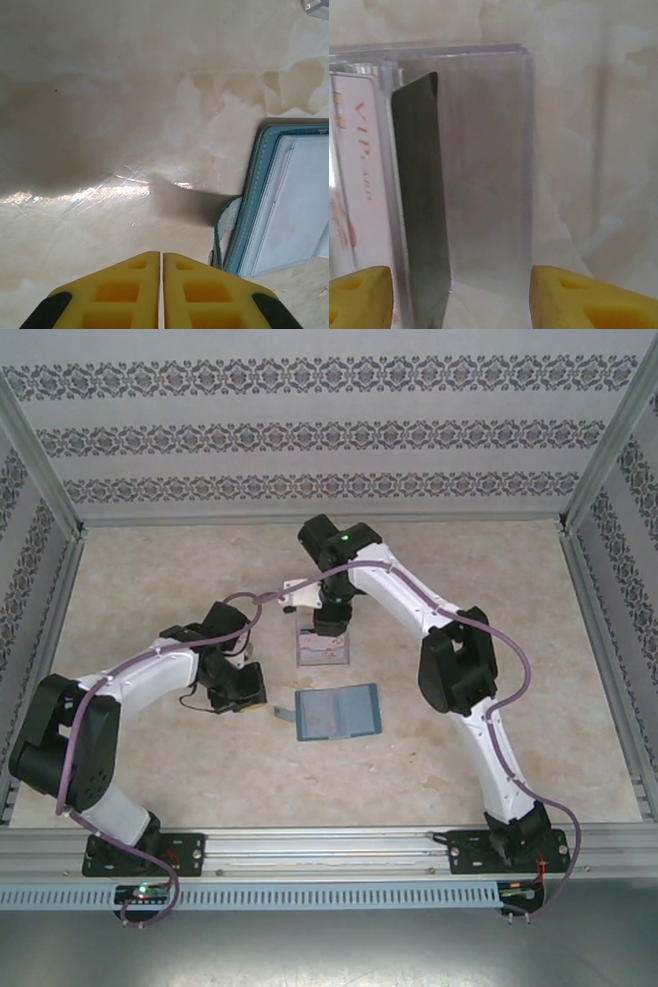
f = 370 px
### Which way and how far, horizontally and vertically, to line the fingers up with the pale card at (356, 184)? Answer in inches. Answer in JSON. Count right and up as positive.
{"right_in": -1.3, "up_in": 0.4}

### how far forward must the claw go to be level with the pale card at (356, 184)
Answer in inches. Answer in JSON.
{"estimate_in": 1.2}

